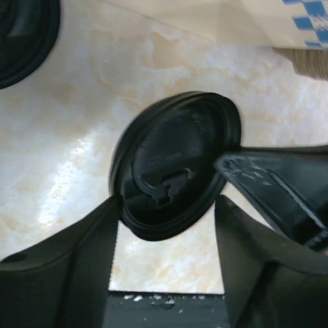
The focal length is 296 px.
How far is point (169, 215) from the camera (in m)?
0.171
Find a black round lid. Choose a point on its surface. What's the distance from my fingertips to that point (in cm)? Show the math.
Where the fingertips would meet: pixel (166, 202), depth ~ 14.9 cm
Black round lid: pixel (176, 167), depth ~ 17.2 cm
Forward = object depth - fingertip depth = 17.2 - 14.9 = 2.3 cm
Right of the fingertips ~ 0.6 cm
Down from the fingertips ~ -1.7 cm
Straight-line distance = sqrt(forward**2 + right**2 + down**2) = sqrt(2.3**2 + 0.6**2 + (-1.7)**2) = 2.9 cm
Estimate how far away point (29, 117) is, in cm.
21.5
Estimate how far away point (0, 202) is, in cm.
22.4
